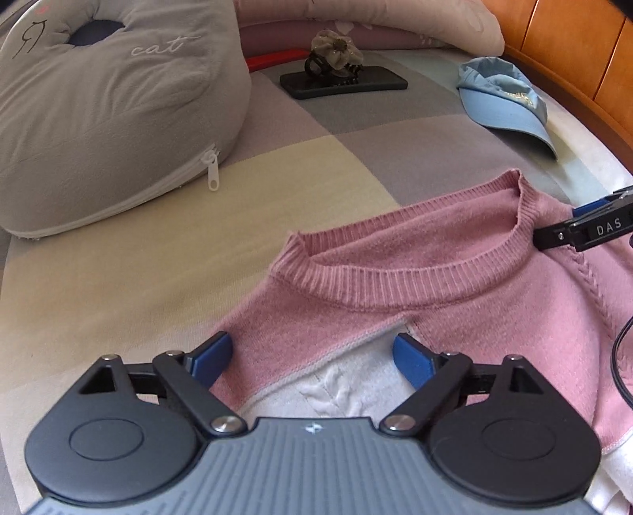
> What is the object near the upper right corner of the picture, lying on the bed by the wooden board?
It is a blue cap with a brim.
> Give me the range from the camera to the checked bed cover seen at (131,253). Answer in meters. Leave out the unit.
0.173
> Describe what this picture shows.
A robot gripper with blue-padded fingers is held over a bed where a pink and white sweater, a grey cushion, a blue cap and a black phone-like object are lying.
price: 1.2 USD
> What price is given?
1.2 USD
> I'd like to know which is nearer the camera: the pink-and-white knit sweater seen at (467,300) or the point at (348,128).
pink-and-white knit sweater seen at (467,300)
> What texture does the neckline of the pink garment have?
The neckline has a ribbed knit texture.
